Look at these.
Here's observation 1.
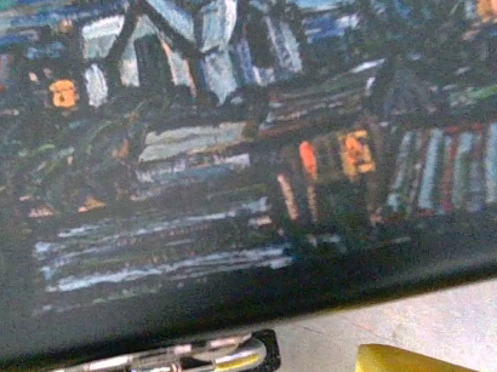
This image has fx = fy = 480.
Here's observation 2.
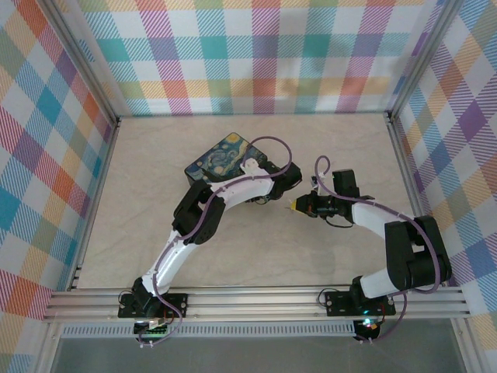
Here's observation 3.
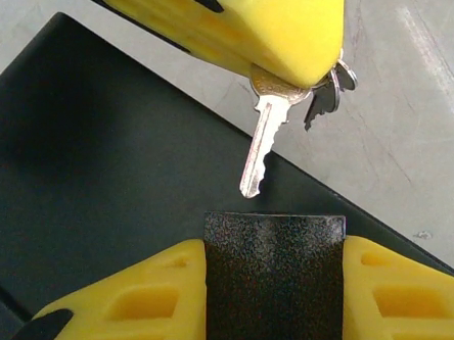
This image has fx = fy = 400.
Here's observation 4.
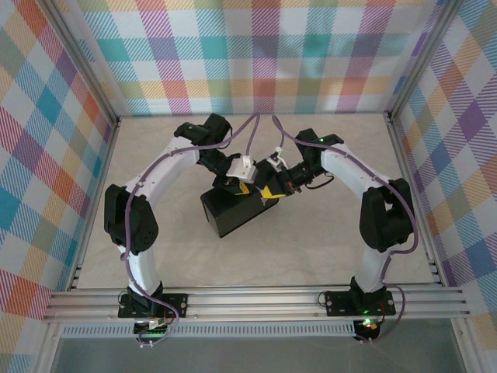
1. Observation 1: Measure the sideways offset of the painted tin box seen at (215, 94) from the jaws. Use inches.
left by 0.1 inches
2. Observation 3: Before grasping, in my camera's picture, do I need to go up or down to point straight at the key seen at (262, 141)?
up
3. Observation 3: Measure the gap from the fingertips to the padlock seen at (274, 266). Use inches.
0.4 inches
